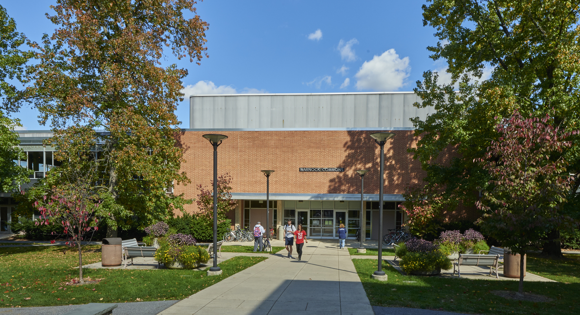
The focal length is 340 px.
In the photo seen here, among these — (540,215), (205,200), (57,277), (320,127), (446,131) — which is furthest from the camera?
(320,127)

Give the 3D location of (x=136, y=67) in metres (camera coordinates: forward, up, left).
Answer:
(18.23, 4.77, 8.15)

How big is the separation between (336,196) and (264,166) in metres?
5.48

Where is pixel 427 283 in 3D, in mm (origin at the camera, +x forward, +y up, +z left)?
(10141, -3709, -4048)

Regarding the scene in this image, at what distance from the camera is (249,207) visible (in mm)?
26594

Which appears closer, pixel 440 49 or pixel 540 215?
pixel 540 215

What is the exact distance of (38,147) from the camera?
90.0 ft

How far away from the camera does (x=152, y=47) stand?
18.4 m

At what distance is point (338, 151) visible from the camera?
23906mm

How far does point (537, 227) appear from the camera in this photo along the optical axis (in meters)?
8.26

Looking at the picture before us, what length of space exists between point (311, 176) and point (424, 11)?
1219cm

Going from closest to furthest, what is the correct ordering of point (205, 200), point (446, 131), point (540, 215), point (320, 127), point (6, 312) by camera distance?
point (6, 312)
point (540, 215)
point (446, 131)
point (205, 200)
point (320, 127)

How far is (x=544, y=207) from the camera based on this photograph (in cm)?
839

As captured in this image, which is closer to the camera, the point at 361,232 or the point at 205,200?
the point at 361,232

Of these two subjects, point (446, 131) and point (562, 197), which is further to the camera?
point (446, 131)

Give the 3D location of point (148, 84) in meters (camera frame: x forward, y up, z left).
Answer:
(18.41, 3.91, 7.55)

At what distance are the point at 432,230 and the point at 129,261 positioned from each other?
1608cm

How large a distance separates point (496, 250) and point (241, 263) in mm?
10274

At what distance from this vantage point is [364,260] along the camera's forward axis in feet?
49.5

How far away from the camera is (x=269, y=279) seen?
10.5 metres

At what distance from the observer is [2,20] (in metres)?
16.8

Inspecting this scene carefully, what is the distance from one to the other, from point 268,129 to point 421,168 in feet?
35.1

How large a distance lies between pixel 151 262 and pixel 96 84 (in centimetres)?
1048
